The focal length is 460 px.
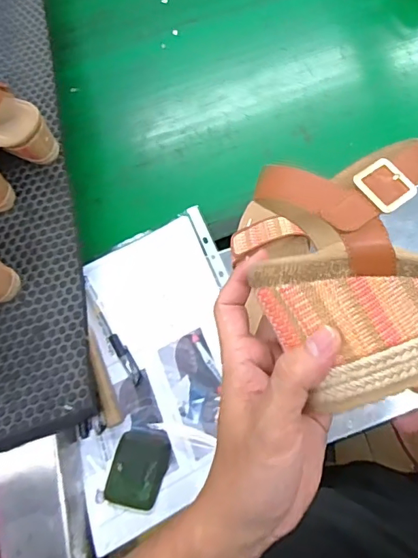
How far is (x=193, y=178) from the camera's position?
0.67 meters

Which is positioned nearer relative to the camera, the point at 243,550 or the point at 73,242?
the point at 243,550

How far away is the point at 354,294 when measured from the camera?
0.24 m

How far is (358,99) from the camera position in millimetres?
620

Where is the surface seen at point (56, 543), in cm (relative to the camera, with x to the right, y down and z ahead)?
(-13.5, 24.0, 54.3)

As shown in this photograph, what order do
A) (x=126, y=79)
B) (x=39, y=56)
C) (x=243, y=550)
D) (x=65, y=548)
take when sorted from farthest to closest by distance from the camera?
(x=126, y=79)
(x=39, y=56)
(x=65, y=548)
(x=243, y=550)

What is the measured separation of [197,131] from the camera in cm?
68.8

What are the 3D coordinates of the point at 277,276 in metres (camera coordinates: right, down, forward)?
(0.037, -0.003, 0.243)

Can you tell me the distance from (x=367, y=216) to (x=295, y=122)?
0.45 metres

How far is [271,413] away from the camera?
9.25 inches

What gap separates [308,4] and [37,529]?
30.43 inches

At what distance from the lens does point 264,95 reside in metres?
0.68

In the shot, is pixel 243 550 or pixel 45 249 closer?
pixel 243 550

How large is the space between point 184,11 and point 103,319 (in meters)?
0.53

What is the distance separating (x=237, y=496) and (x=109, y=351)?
38.3 centimetres

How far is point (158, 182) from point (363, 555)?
509 mm

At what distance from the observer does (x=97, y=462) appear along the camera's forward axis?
589mm

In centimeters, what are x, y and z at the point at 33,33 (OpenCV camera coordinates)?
(-26.1, -37.3, 68.3)

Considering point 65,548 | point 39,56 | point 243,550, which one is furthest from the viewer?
point 39,56

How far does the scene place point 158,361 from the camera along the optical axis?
23.49 inches

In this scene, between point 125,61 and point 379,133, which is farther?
point 125,61

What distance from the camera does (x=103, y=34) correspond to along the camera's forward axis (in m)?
0.76

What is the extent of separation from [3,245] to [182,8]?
0.48m
